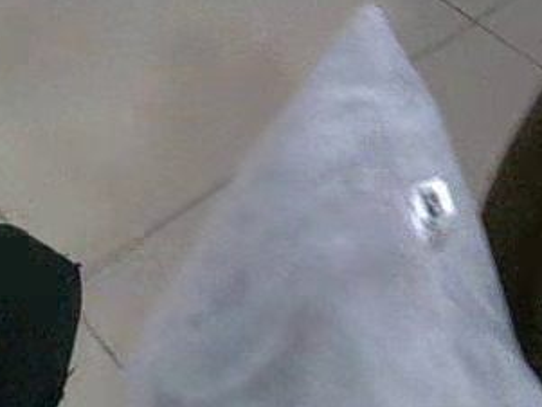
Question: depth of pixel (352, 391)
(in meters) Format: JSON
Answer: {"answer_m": 0.172}

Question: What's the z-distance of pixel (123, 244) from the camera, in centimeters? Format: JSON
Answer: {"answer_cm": 63.2}

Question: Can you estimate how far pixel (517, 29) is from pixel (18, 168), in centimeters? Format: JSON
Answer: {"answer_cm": 55.3}

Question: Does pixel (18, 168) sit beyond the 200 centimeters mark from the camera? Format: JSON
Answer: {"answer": false}

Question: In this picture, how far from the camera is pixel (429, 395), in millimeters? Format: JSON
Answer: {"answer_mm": 167}

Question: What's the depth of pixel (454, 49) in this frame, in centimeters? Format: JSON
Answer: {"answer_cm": 79.5}

